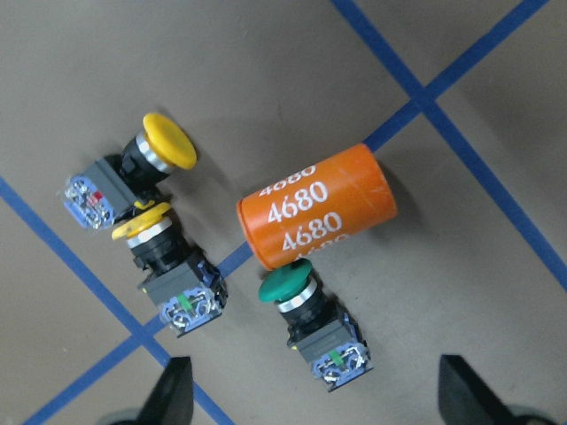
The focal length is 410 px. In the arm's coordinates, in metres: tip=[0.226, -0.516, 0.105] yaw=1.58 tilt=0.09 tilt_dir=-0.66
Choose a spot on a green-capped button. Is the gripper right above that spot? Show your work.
Green-capped button: at (286, 281)
Spot straight below the gripper: (314, 284)
Gap right in the picture ≈ -0.017 m
Gap up in the picture ≈ 0.004 m
Picture right, in the arm's axes = (cos(yaw), sin(yaw)) = (cos(1.58), sin(1.58)) = (-0.009, 1.000)
Picture up, in the arm's axes = (-sin(yaw), cos(yaw)) = (-1.000, -0.009)
Move = gap right × picture right + gap up × picture up = -0.017 × (-0.009, 1.000) + 0.004 × (-1.000, -0.009) = (-0.004, -0.017) m
Goal = tip + move = (0.226, -0.516) + (-0.004, -0.017) = (0.222, -0.533) m
Length of the move = √((-0.004)² + (-0.017)²) = 0.017 m
Lined up (within 0.02 m)? 0.017 < 0.02, so yes
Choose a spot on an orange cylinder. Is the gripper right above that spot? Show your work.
Orange cylinder: at (339, 197)
Spot straight below the gripper: (314, 284)
Gap right in the picture ≈ 0.013 m
Gap up in the picture ≈ 0.056 m
Picture right, in the arm's axes = (cos(yaw), sin(yaw)) = (cos(1.58), sin(1.58)) = (-0.009, 1.000)
Picture up, in the arm's axes = (-sin(yaw), cos(yaw)) = (-1.000, -0.009)
Move = gap right × picture right + gap up × picture up = 0.013 × (-0.009, 1.000) + 0.056 × (-1.000, -0.009) = (-0.056, 0.012) m
Goal = tip + move = (0.226, -0.516) + (-0.056, 0.012) = (0.170, -0.504) m
Length of the move = √((-0.056)² + 0.012²) = 0.057 m
Lined up (within 0.02 m)? 0.057 ≥ 0.02, so no
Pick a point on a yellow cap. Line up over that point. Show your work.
Yellow cap: at (168, 141)
Spot straight below the gripper: (314, 284)
Gap right in the picture ≈ -0.081 m
Gap up in the picture ≈ 0.085 m
Picture right, in the arm's axes = (cos(yaw), sin(yaw)) = (cos(1.58), sin(1.58)) = (-0.009, 1.000)
Picture up, in the arm's axes = (-sin(yaw), cos(yaw)) = (-1.000, -0.009)
Move = gap right × picture right + gap up × picture up = -0.081 × (-0.009, 1.000) + 0.085 × (-1.000, -0.009) = (-0.084, -0.082) m
Goal = tip + move = (0.226, -0.516) + (-0.084, -0.082) = (0.142, -0.598) m
Length of the move = √((-0.084)² + (-0.082)²) = 0.117 m
Lined up to begin with (within 0.02 m)? 0.117 ≥ 0.02, so no
